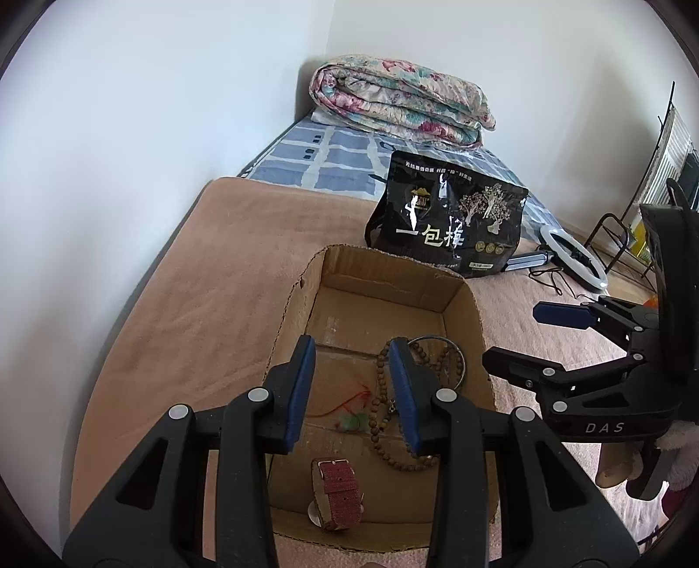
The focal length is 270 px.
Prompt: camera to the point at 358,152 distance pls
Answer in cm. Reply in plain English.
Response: Along the camera's viewing axis, the point at 358,152 is 72 cm out.

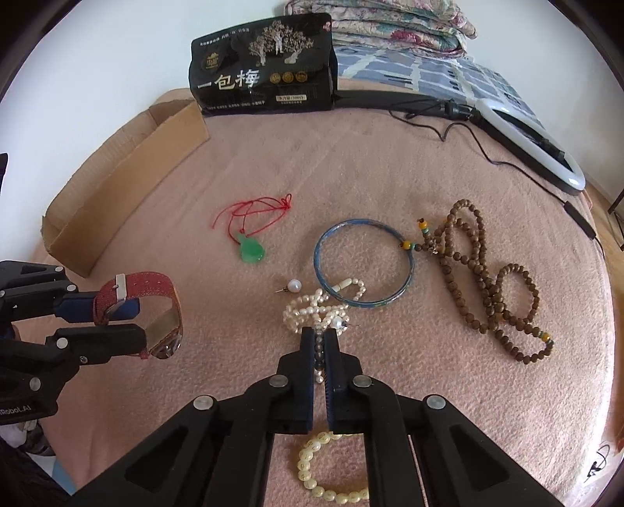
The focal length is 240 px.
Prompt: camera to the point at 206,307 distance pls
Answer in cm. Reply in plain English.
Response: Along the camera's viewing axis, the point at 206,307 is 16 cm out.

